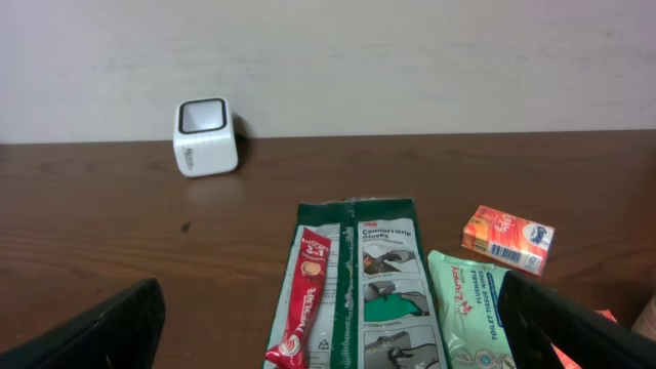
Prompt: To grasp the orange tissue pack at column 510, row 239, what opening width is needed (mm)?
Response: 47 millimeters

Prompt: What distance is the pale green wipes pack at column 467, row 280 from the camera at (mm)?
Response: 272 millimeters

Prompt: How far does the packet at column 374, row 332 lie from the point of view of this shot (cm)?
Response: 24.8 centimeters

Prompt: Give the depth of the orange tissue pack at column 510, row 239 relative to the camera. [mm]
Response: 321 millimeters

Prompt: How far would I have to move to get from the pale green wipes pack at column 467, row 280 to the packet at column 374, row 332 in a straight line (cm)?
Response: 9.0 centimeters

